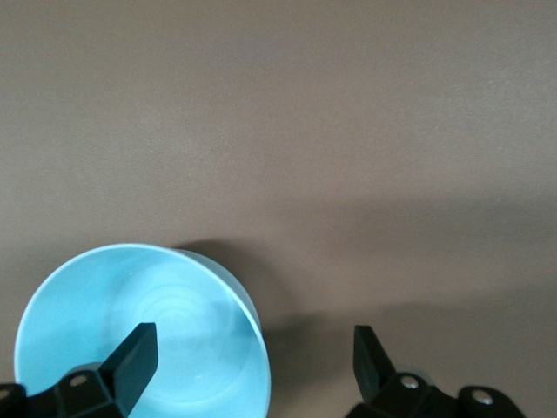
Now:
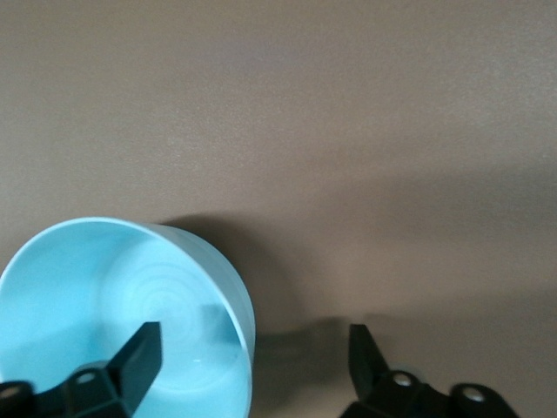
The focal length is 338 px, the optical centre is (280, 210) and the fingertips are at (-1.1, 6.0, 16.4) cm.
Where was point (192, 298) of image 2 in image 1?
[202, 314]
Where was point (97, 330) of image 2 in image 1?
[107, 345]
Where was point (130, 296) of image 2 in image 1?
[141, 314]
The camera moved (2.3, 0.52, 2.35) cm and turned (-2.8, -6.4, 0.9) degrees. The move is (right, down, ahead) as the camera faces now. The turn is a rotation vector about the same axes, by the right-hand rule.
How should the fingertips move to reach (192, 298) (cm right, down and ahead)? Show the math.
Match in image 1: (202, 314)
Lens distortion: small
Corrected for the turn = (202, 314) rotated by (2.8, 6.4, -0.9) degrees = (243, 295)
Disparity in x = 243 − 192 = 51 px
Pixels from centre = 243 − 280 = -37 px
Depth = (focal length × move right − pixels from centre × move ahead) / disparity = (338 × 2.3 − (-37) × 2.35) / 51 = (777.4 − (-86.95)) / 51 = 864.35 / 51 = 16.9 cm
Right of the camera = (x − centre x) × depth / focal length = (192 − 280) × 16.9 / 338 = -4.4 cm
Down from the camera = (y − centre y) × depth / focal length = (298 − 210) × 16.9 / 338 = 4.4 cm
From the fingertips = (right, down, depth) − fingertips = (-4.4, 4.4, 16.9) − (-1.1, 6.0, 16.4) = (-3.3, -1.6, 0.5) cm
Would the fingertips close on that exact spot? maybe
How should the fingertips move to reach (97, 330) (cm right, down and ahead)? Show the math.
Match in image 1: (107, 345)
Lens distortion: small
Corrected for the turn = (107, 345) rotated by (2.8, 6.4, -0.9) degrees = (157, 323)
Disparity in x = 157 − 97 = 60 px
Pixels from centre = 157 − 280 = -123 px
Depth = (focal length × move right − pixels from centre × move ahead) / disparity = (338 × 2.3 − (-123) × 2.35) / 60 = (777.4 − (-289.05)) / 60 = 1066.45 / 60 = 17.8 cm
Right of the camera = (x − centre x) × depth / focal length = (97 − 280) × 17.8 / 338 = -9.6 cm
Down from the camera = (y − centre y) × depth / focal length = (330 − 210) × 17.8 / 338 = 6.3 cm
From the fingertips = (right, down, depth) − fingertips = (-9.6, 6.3, 17.8) − (-1.1, 6.0, 16.4) = (-8.5, 0.3, 1.4) cm
Would the fingertips close on that exact spot? no
